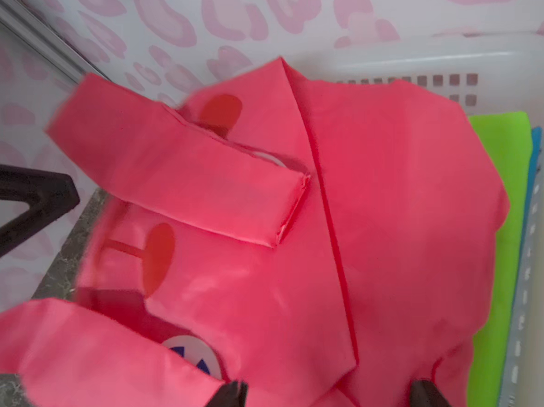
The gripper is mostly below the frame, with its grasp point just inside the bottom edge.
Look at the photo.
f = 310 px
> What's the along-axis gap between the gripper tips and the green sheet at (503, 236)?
About 5.9 centimeters along the axis.
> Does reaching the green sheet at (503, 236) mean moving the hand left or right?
Right, judging by the image.
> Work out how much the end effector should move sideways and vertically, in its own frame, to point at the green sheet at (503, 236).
It's 8.1 centimeters right and 2.2 centimeters up in the gripper's frame.
